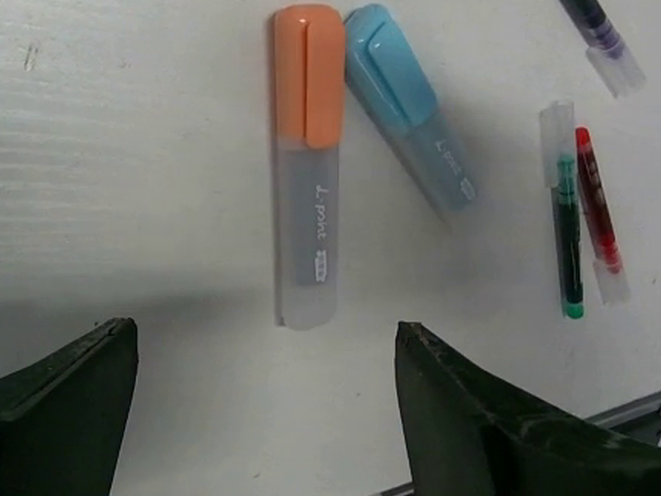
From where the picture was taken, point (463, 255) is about 29.9cm away.
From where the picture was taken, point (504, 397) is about 9.6cm away.
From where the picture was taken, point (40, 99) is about 16.3cm away.
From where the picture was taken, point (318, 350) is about 26.0cm away.
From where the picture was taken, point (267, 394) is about 25.0cm away.
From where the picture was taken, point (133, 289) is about 19.8cm away.
